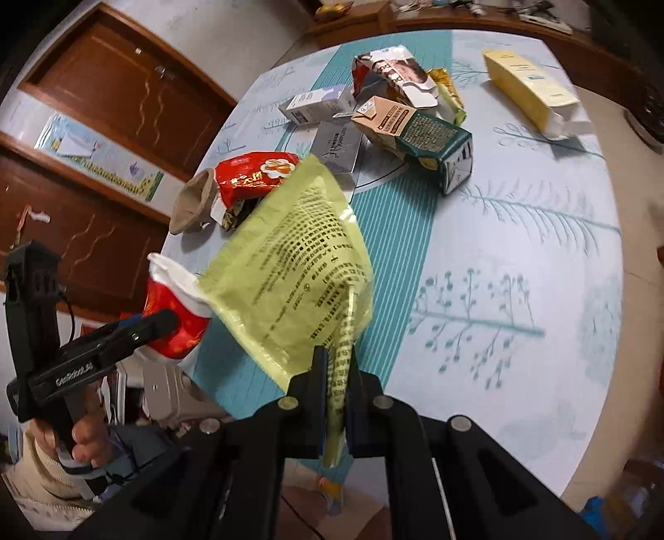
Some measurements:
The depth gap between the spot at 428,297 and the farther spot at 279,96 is 18 cm.
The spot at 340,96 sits 23 cm from the camera.
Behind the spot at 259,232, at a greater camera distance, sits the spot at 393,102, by 4 cm.
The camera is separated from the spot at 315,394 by 8 cm.
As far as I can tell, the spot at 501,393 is 13 cm from the camera.
